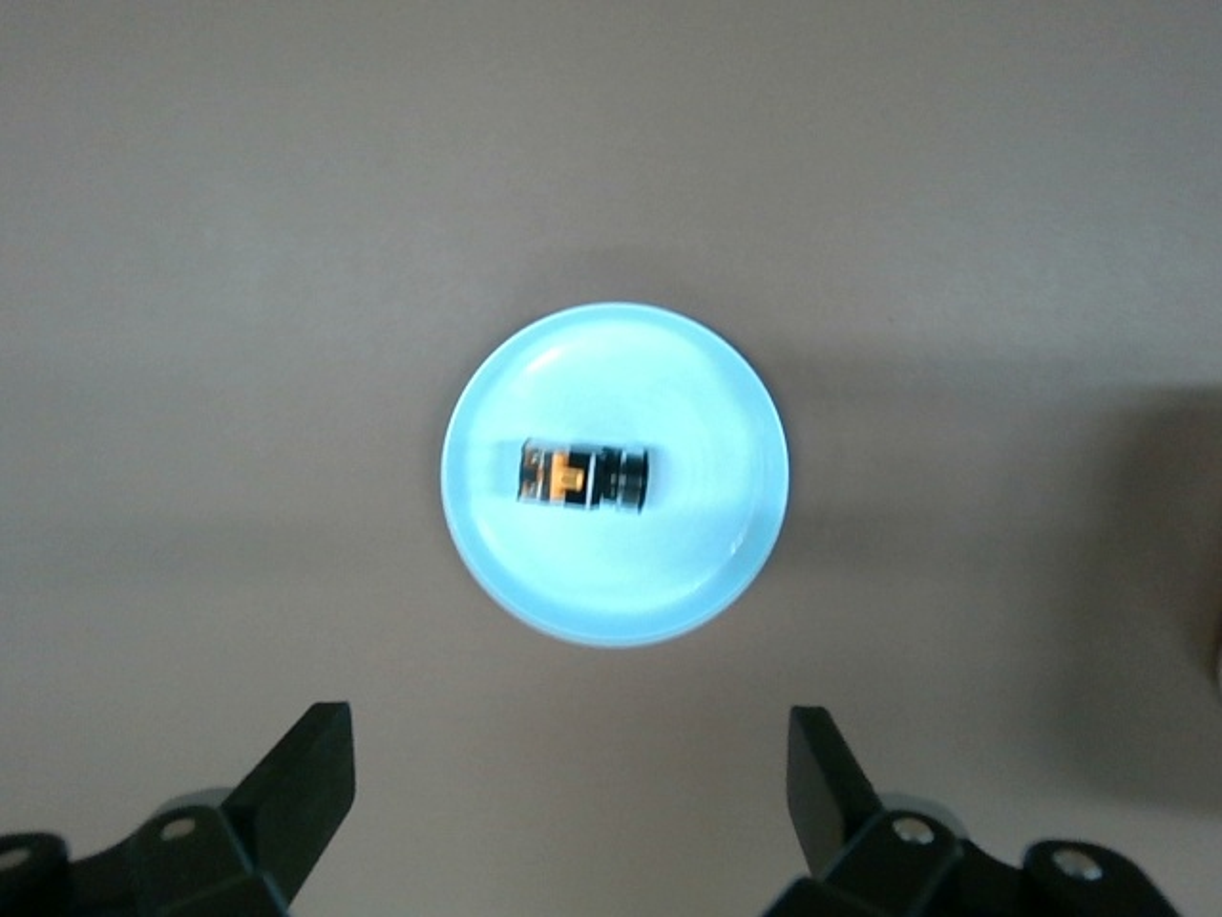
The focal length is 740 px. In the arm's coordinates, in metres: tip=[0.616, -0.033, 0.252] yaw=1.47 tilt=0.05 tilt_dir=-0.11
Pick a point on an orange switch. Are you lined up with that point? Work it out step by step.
Orange switch: pixel (587, 476)
Going straight down, the gripper lands at: (599, 516)
Offset right in the picture ≈ -0.005 m
Offset up in the picture ≈ 0.027 m
Picture right, in the arm's axes = (cos(yaw), sin(yaw)) = (cos(1.47), sin(1.47)) = (0.101, 0.995)
Picture up, in the arm's axes = (-sin(yaw), cos(yaw)) = (-0.995, 0.101)
Move = offset right · picture right + offset up · picture up = -0.005 · (0.101, 0.995) + 0.027 · (-0.995, 0.101) = (-0.027, -0.002) m
New position = tip + move = (0.616, -0.033) + (-0.027, -0.002) = (0.589, -0.035) m
Distance to move = √((-0.027)² + (-0.002)²) = 0.027 m
Lined up (within 0.02 m)? 0.027 ≥ 0.02, so no
